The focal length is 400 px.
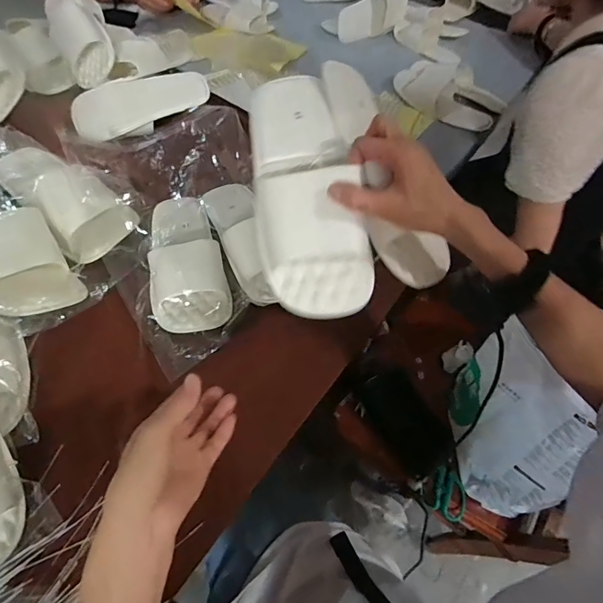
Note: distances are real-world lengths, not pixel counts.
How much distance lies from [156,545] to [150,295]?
1.040ft

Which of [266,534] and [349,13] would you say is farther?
[349,13]

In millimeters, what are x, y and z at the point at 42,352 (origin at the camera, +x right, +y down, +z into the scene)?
(-303, 60, 463)

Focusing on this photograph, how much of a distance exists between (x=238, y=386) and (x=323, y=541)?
25.0 cm

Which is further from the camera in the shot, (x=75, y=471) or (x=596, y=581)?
(x=75, y=471)

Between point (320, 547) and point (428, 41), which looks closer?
point (320, 547)

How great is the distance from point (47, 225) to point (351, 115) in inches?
16.38

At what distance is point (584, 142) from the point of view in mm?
617

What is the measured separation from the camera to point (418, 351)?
892 mm

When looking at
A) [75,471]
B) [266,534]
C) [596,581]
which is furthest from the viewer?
[266,534]

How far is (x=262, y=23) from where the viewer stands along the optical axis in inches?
48.39

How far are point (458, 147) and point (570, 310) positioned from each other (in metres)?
0.801

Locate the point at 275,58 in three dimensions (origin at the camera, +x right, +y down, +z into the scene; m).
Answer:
(-0.071, -0.669, 1.091)

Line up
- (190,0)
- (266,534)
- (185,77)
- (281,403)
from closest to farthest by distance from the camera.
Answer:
(281,403) < (266,534) < (185,77) < (190,0)

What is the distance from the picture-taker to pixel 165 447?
0.293 m

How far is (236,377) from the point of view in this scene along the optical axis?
1.653 ft

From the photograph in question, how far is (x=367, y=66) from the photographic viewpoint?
45.76 inches

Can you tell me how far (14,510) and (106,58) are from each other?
27.89 inches

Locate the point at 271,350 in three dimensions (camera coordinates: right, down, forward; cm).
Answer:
(-3.9, 6.4, 51.8)

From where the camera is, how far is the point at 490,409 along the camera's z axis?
697 mm

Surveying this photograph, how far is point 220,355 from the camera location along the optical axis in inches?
19.85

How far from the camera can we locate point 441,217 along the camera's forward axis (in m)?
0.344

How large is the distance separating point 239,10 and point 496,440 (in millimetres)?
1368
